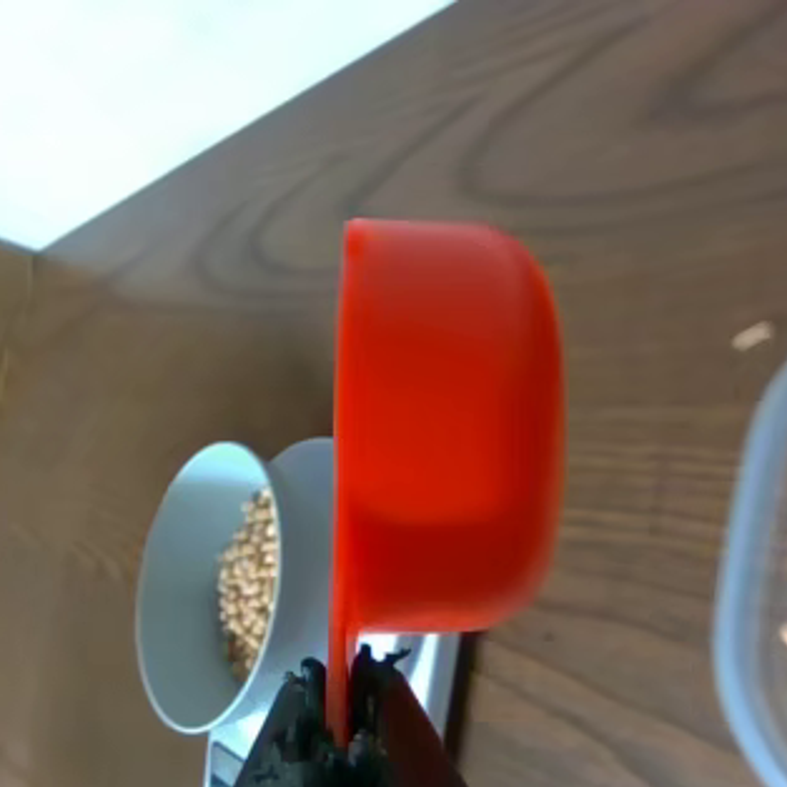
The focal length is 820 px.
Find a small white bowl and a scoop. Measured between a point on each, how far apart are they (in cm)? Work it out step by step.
Small white bowl: at (196, 693), depth ≈ 35.9 cm
Scoop: at (447, 377), depth ≈ 9.5 cm
Difference across the image ≈ 13.6 cm
Depth difference = 35.9 - 9.5 = 26.4 cm
Distance = √(difference across the image² + depth difference²) = √(13.6² + 26.4²) = 29.7 cm
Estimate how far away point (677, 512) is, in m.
0.265
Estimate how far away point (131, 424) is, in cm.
66.2
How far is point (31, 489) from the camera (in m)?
0.853
